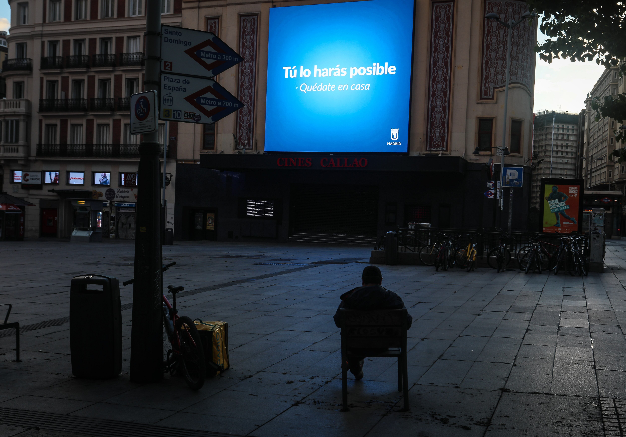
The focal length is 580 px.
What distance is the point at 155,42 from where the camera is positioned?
18.9 feet

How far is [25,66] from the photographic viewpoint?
4441 centimetres

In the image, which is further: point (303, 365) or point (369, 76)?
point (369, 76)

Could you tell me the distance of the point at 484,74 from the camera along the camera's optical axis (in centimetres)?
3319

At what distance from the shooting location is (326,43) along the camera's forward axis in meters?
35.1

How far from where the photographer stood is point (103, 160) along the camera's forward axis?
41812 mm

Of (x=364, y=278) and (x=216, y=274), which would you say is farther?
(x=216, y=274)

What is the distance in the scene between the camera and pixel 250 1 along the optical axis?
123 feet

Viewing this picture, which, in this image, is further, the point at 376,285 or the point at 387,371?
the point at 387,371

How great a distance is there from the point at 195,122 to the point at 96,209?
31.7 metres

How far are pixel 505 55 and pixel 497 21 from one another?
4.06m

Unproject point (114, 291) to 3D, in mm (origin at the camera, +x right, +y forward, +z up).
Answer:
(-1971, 5762, -730)

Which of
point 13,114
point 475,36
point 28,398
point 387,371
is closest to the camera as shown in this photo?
point 28,398

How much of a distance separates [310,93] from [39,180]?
22660 mm

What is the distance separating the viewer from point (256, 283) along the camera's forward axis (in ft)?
44.6

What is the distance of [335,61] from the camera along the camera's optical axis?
34.8 m

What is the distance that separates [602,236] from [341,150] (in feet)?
62.3

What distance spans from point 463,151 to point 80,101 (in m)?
28.1

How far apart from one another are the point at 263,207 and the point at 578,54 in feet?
97.8

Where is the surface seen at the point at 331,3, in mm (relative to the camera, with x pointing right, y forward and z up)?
(1096, 35062, 12997)

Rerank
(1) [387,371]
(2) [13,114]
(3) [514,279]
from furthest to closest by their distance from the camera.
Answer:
(2) [13,114]
(3) [514,279]
(1) [387,371]

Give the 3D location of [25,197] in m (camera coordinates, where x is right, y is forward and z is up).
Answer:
(-21.88, 44.12, 1.61)

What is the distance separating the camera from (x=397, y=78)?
33.8 m
